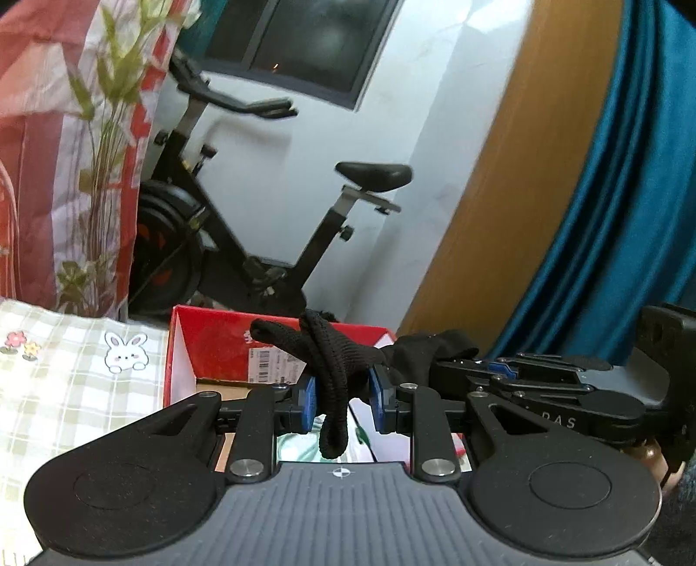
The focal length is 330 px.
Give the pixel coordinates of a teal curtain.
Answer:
(617, 196)

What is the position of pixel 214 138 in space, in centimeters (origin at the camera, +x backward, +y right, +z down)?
(-110.7, -50.5, -61.5)

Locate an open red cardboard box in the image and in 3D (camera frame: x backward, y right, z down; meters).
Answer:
(217, 344), at (-0.392, -0.160, 0.063)

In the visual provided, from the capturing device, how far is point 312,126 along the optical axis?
44.98 inches

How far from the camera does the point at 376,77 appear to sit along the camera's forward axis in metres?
1.07

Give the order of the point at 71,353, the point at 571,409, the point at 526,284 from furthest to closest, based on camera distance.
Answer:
the point at 526,284, the point at 71,353, the point at 571,409

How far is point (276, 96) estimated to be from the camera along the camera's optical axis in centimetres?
107.2

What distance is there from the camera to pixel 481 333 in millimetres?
902

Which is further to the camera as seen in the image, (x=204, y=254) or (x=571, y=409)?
(x=204, y=254)

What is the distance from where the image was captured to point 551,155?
26.15 inches

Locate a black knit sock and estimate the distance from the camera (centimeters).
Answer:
(330, 365), 13.1 centimeters

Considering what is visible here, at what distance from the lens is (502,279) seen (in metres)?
0.82

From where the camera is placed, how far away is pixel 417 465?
0.06m

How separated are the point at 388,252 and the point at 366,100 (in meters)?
0.62

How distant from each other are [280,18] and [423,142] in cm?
83.5

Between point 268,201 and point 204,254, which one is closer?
point 204,254

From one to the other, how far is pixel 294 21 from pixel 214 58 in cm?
37.8

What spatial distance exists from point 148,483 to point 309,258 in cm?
105.1

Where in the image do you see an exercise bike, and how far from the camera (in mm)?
(224, 236), 1022 mm

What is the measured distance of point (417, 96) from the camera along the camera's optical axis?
111.2 cm

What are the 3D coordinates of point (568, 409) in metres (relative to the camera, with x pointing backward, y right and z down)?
(-0.130, 0.116, 0.058)
